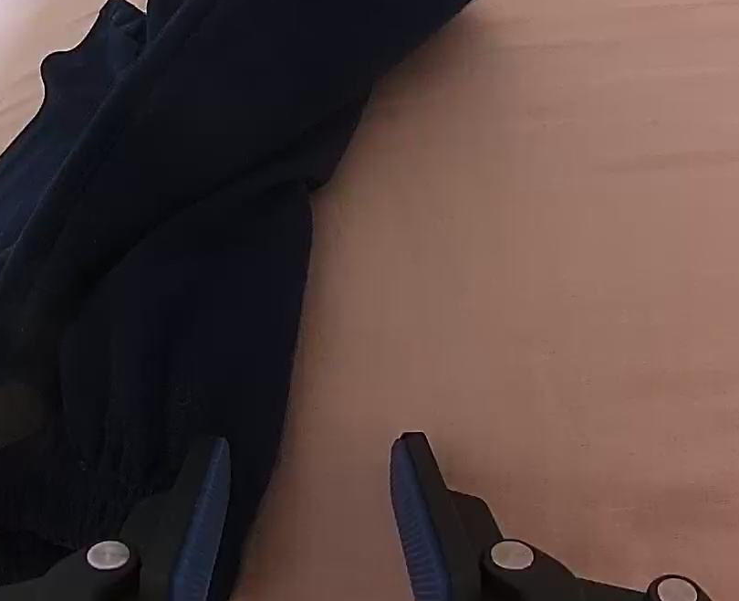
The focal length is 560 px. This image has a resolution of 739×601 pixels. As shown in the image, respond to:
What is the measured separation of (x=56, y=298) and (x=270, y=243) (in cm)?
7.2

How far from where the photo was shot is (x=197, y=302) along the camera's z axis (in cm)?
16.9

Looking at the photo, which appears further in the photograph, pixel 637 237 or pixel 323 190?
pixel 323 190

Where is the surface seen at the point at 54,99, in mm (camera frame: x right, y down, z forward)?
(-178, -117, 272)

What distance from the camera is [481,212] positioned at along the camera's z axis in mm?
169

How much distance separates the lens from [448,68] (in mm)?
194

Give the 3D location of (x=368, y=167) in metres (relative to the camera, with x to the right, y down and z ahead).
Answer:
(0.000, -0.045, 0.190)

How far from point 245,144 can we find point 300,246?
1.46 inches

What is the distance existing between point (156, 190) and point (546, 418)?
13.3 centimetres

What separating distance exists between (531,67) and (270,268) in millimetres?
115

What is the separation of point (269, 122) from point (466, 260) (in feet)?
0.247

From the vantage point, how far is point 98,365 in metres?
0.163

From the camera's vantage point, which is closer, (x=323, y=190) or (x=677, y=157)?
(x=677, y=157)

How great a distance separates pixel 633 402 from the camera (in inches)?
5.30

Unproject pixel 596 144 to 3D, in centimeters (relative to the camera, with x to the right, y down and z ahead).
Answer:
(7.2, -4.9, 16.4)

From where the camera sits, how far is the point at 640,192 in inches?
6.03

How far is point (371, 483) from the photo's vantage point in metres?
0.151

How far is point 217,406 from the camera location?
15.9 cm

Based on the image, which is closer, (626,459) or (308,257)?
(626,459)

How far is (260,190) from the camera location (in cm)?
17.9

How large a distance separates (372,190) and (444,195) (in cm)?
2.5
